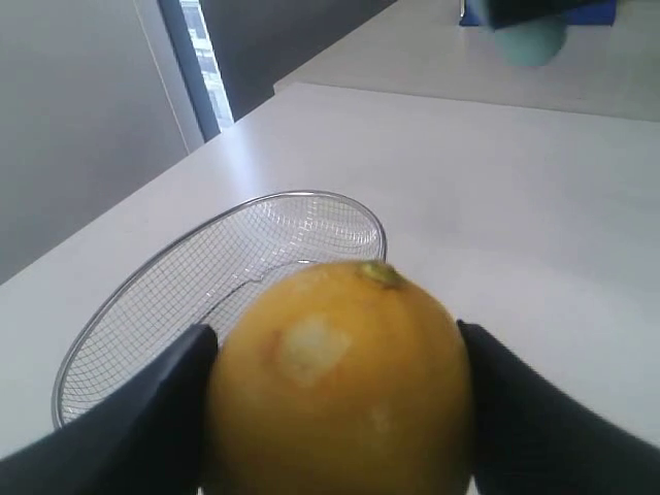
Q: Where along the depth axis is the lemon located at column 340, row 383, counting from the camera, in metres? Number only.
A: 0.084
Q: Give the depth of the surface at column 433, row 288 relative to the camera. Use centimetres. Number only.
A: 46.8
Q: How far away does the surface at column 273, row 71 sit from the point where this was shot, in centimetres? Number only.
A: 127.2
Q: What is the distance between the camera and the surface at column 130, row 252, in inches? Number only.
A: 23.5
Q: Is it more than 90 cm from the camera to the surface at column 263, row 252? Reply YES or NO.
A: NO
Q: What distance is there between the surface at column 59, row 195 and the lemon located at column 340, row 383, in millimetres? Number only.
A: 1038
